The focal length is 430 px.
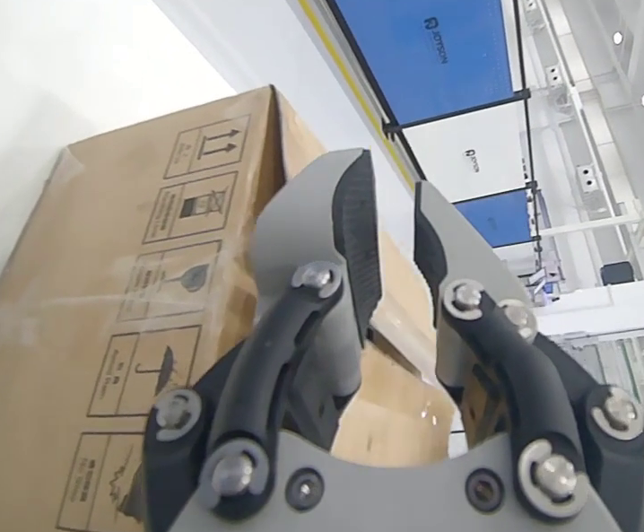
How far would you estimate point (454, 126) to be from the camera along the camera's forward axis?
307.0cm

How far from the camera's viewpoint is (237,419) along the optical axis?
0.076 m

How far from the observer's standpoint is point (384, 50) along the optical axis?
8.192 feet

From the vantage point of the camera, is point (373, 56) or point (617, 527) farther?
point (373, 56)

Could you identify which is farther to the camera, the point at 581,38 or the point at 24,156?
the point at 581,38

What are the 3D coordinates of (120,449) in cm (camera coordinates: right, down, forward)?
(-7.3, 6.6, 18.0)

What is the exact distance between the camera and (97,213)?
0.833 ft

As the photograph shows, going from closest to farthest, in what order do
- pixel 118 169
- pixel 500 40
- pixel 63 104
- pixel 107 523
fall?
pixel 107 523, pixel 118 169, pixel 63 104, pixel 500 40

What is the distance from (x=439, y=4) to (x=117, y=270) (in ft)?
8.328

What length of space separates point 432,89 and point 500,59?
49.2 cm

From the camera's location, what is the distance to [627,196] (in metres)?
5.917

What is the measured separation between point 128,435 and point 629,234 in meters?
7.317

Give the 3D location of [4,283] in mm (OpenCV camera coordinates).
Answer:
(-174, 8, 265)

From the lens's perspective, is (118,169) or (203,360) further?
(118,169)

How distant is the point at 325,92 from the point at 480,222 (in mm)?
2665

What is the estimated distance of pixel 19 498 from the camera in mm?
194

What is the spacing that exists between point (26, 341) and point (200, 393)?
18.9 centimetres

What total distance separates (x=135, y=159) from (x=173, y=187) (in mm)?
47

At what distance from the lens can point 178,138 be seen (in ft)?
0.822

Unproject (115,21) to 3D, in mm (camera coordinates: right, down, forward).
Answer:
(-172, -199, 347)

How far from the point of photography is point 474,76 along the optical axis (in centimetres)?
262.1

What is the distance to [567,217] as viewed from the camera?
6286mm

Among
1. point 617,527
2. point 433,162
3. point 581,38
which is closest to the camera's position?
point 617,527
